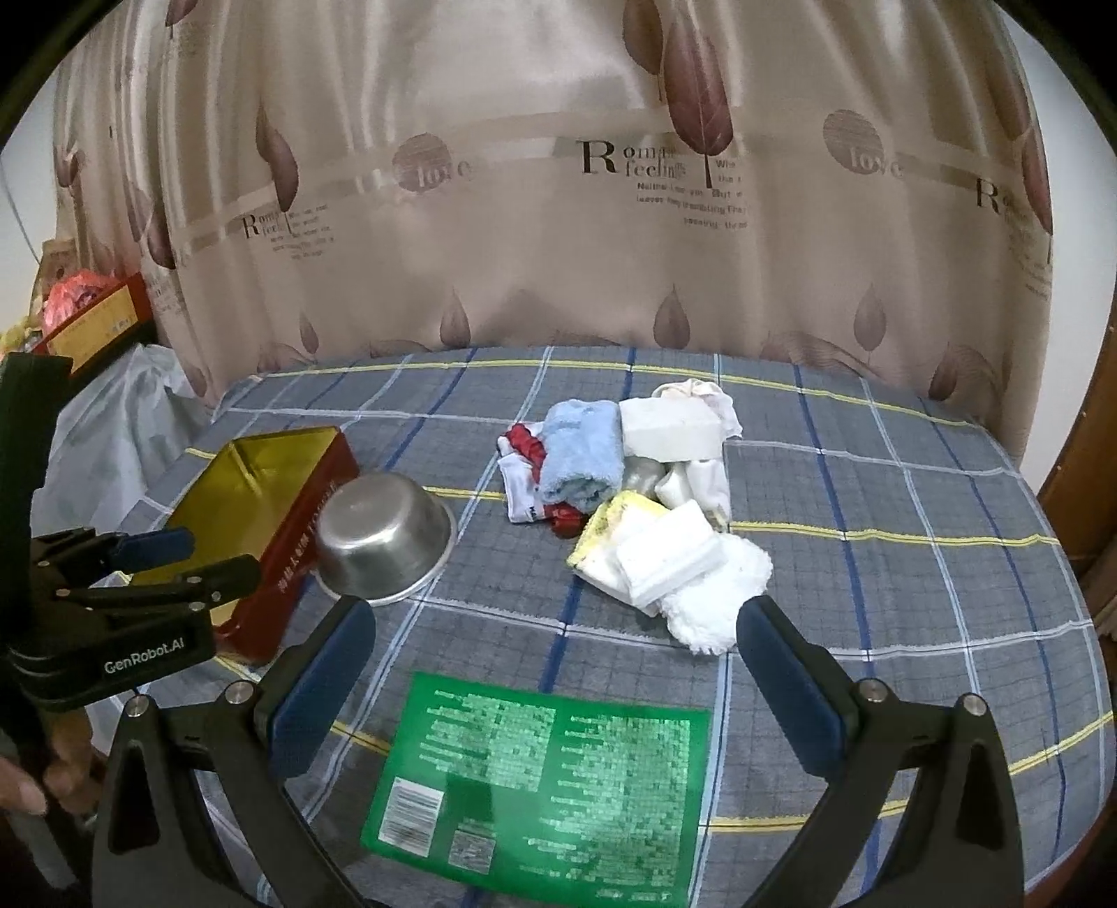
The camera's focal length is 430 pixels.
- Does a 3.1 cm opening suffice to grasp the blue towel @ (583,468) across its width?
- nope
- Guess how far the blue towel @ (583,468) is from the lens. I need it in cm. Answer in a sentence.
- The camera is separated from the blue towel @ (583,468) by 28.9 cm.
- Looking at this photo, what's the depth of the white sponge block @ (669,430), in cm? Answer in a sentence.
- The picture puts the white sponge block @ (669,430) at a depth of 28.5 cm.
